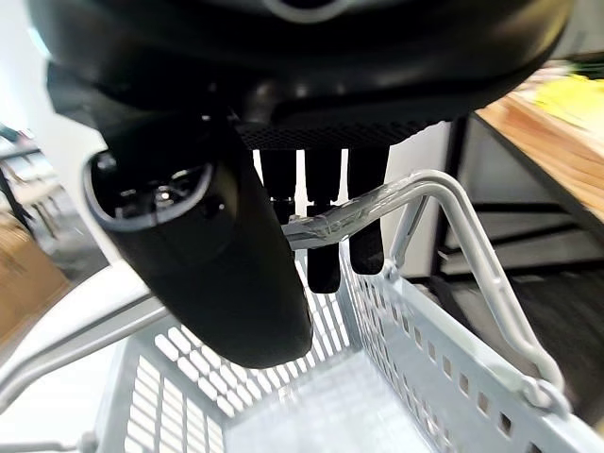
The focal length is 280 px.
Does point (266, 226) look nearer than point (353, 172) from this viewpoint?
Yes

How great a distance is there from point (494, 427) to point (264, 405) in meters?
0.30

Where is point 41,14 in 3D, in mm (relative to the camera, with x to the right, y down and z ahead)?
(-41, -35, 43)

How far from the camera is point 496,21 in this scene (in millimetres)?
43

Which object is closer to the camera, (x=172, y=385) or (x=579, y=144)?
(x=172, y=385)

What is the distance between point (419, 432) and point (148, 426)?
274 mm

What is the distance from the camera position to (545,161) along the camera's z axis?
1.396 ft

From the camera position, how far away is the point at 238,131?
2.43 inches

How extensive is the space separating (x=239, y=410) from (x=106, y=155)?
40.3cm

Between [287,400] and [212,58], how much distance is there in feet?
1.35

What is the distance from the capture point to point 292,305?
0.258 feet

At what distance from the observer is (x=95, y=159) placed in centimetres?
5.5

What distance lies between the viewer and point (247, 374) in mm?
373

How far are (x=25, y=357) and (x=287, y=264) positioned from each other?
0.15m

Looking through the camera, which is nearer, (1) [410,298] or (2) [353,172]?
(2) [353,172]

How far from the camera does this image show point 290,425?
1.183 feet

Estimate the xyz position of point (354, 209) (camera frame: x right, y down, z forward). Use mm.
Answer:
(20, -10, 104)

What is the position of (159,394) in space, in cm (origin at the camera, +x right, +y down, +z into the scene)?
(-13.4, 15.0, 27.1)

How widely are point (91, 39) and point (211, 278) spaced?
45 mm

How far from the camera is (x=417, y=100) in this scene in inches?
2.09

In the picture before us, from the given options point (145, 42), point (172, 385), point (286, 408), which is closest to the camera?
point (145, 42)

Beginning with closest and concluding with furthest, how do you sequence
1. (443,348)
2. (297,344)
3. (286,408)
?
(297,344) → (443,348) → (286,408)

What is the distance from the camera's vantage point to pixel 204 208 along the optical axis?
5.2 cm
